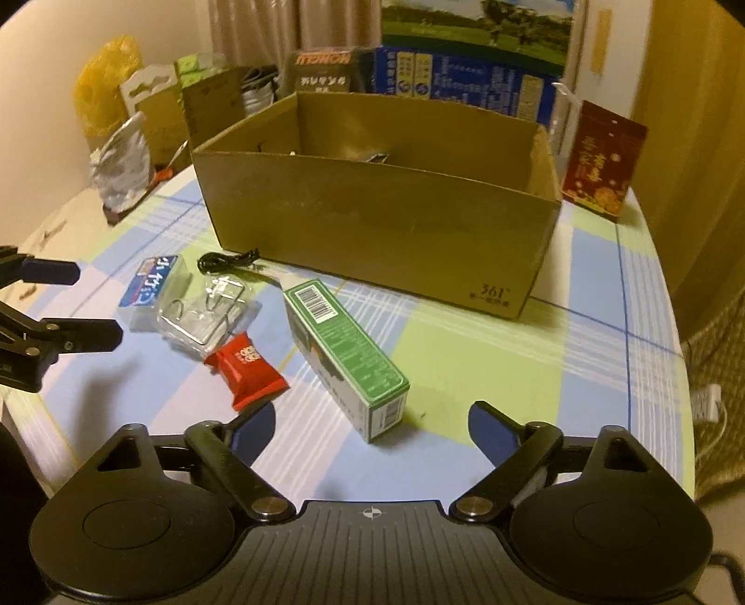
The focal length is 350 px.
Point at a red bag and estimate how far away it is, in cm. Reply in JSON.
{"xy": [603, 165], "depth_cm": 39.4}
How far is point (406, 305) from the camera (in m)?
0.343
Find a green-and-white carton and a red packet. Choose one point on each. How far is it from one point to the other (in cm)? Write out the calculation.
Green-and-white carton: at (345, 359), depth ≈ 23.0 cm
Red packet: at (247, 367), depth ≈ 27.1 cm
Gap across the image ≈ 8.5 cm
Depth gap = 27.1 − 23.0 = 4.1 cm
Total distance = √(gap across the image² + depth gap²) = √(8.5² + 4.1²) = 9.4 cm
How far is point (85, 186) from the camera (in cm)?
129.0
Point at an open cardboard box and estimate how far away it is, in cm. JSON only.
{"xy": [381, 219], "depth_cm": 29.5}
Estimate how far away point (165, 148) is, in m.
1.113
